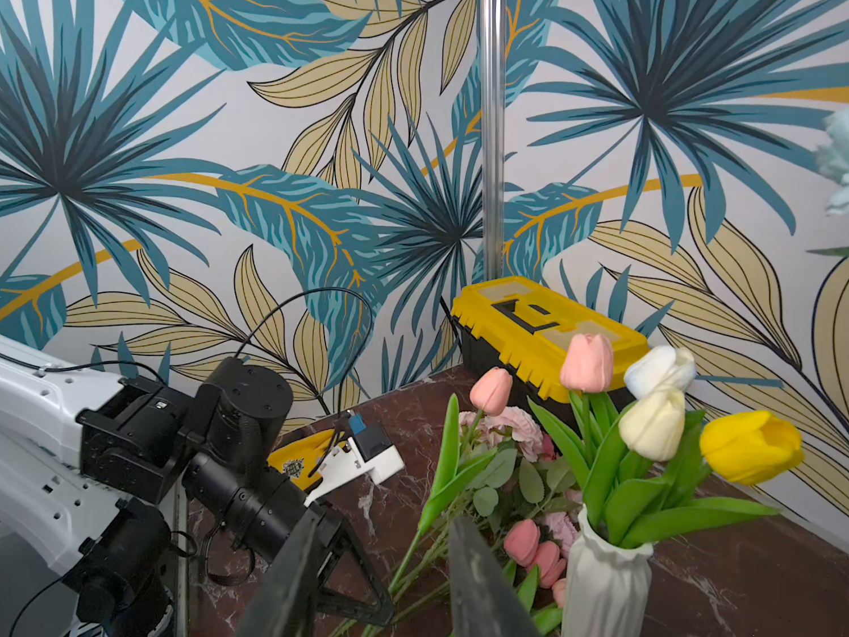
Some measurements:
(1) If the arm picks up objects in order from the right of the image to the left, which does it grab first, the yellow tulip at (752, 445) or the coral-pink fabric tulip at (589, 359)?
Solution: The yellow tulip
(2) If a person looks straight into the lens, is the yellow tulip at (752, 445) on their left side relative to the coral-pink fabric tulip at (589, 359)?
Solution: Yes
